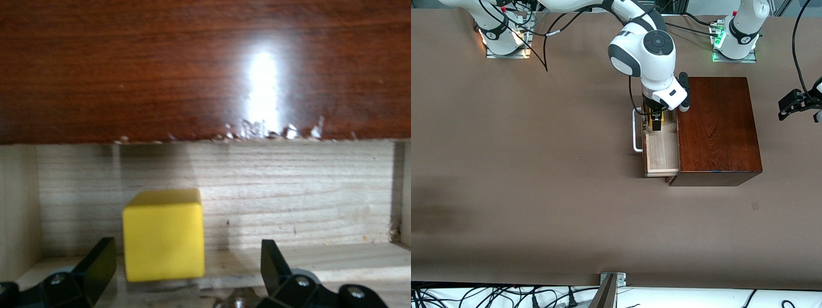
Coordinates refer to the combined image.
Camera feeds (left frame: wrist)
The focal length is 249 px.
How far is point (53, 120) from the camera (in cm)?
10.9
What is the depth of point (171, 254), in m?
0.15
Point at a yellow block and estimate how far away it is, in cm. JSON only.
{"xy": [165, 234], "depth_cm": 15.1}
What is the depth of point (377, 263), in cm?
18.3
